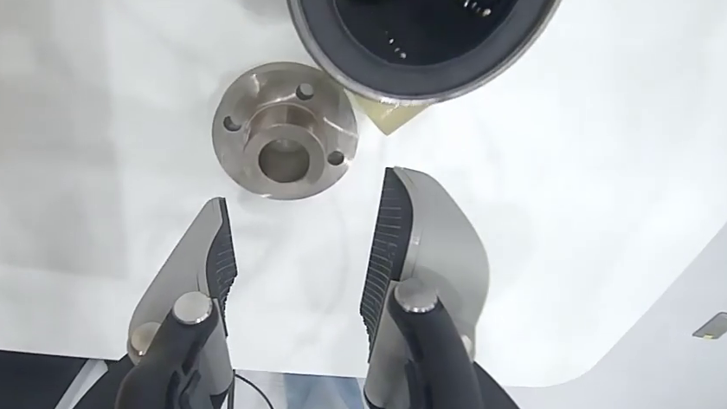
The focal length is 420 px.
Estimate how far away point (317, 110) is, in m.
0.15
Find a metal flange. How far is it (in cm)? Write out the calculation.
Location: (286, 129)
Edges: (212, 131), (357, 131)
Span in the image = 357 - 212 = 145 px
True span ≈ 5.5 cm
Depth = focal length × true span / span in the image = 420 × 5.5 / 145 = 15.9 cm
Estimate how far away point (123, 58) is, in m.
0.15
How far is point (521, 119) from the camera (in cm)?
16.7
